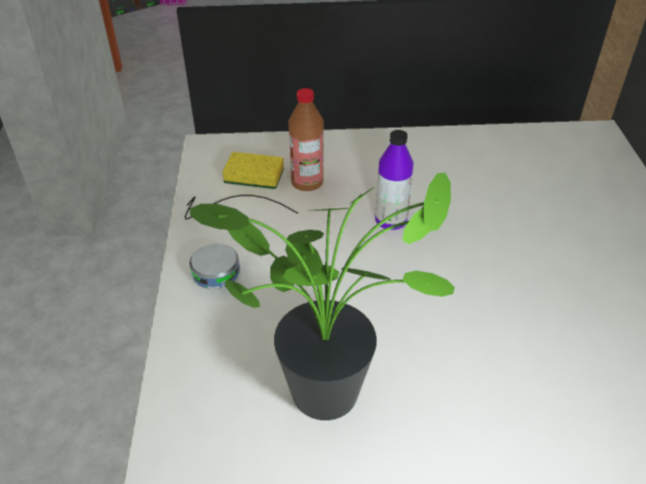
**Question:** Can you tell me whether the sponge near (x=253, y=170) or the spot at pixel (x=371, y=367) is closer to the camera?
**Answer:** I'd say the spot at pixel (x=371, y=367).

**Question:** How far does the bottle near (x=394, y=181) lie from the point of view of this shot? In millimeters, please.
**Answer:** Estimated at 1172 mm.

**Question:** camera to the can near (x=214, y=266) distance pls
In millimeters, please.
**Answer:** Approximately 1131 mm.

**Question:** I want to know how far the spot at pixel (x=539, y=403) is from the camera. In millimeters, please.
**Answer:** Roughly 976 mm.

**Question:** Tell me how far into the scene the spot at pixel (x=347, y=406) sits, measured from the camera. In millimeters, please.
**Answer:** 939 mm or so.

